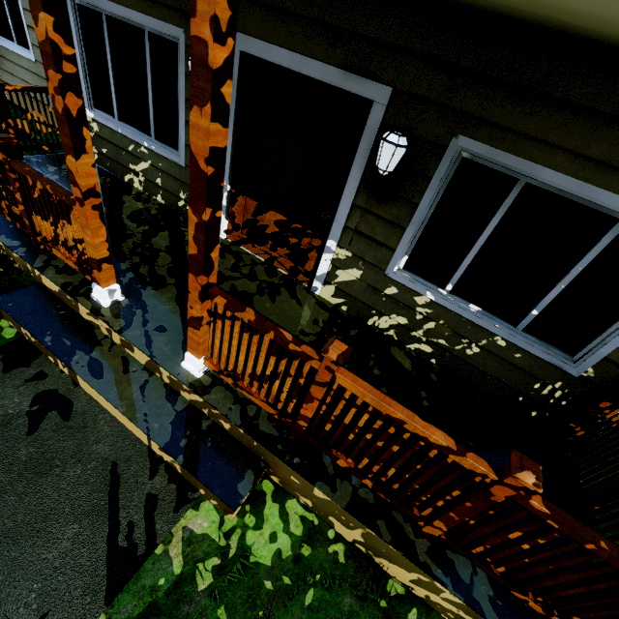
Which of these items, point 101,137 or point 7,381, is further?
point 101,137

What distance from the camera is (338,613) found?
6.79ft

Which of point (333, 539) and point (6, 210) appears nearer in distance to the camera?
point (333, 539)

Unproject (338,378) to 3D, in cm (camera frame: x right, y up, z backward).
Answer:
(18, -41, -185)

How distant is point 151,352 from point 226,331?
3.05ft

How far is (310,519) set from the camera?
2.42 metres

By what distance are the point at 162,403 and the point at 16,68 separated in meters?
8.48

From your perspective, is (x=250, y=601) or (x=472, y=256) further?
(x=472, y=256)

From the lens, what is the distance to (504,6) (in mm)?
1833

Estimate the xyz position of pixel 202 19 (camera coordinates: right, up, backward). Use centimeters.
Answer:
(-43, 116, -124)

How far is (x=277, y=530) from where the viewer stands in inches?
91.3

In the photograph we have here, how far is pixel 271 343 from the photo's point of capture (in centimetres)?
314

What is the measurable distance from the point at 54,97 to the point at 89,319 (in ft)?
6.07

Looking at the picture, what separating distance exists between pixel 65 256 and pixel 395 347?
357cm

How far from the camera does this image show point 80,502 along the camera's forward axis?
7.11 ft

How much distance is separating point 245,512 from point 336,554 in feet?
2.44

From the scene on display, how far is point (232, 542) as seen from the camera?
2209 mm

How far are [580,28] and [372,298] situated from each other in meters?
2.48

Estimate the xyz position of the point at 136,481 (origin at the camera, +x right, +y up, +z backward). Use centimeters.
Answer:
(-130, -129, -233)

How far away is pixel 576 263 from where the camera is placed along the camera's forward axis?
2.52 metres

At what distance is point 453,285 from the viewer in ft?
10.1

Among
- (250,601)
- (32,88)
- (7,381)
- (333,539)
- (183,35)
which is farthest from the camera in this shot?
(32,88)

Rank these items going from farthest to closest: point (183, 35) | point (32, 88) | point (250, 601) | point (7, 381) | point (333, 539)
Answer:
1. point (32, 88)
2. point (183, 35)
3. point (7, 381)
4. point (333, 539)
5. point (250, 601)
